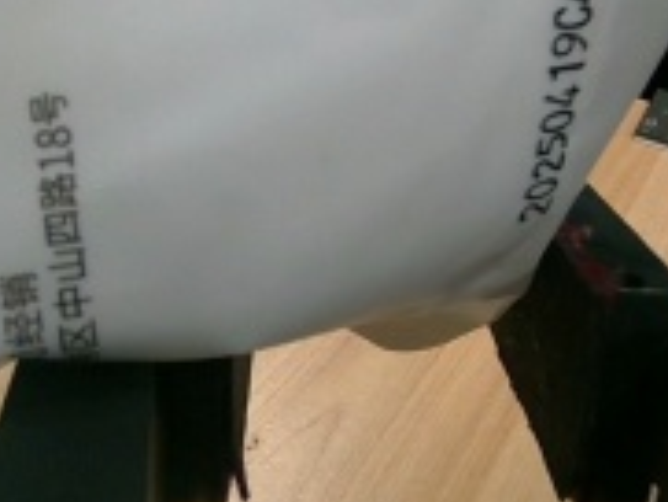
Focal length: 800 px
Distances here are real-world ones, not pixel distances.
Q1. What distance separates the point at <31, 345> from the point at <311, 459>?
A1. Approx. 0.156 m

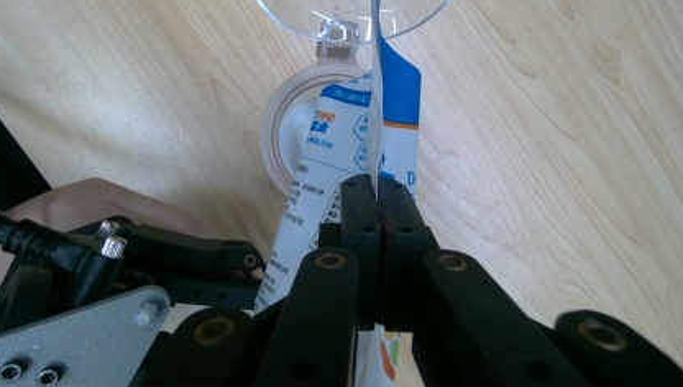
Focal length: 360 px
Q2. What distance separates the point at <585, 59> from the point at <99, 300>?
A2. Approx. 0.375 m

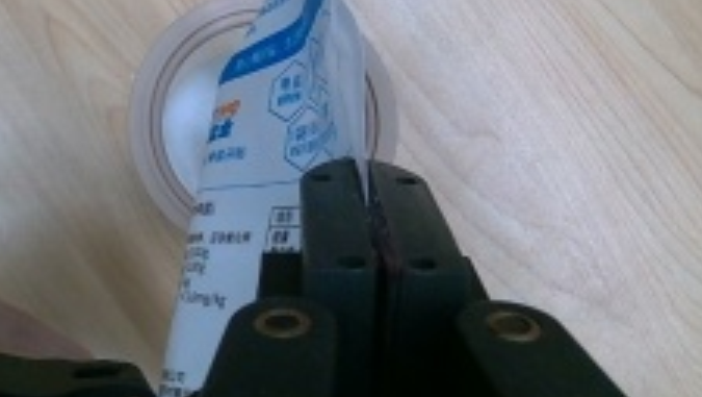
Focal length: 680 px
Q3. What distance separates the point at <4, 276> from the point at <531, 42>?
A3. Approx. 0.249 m

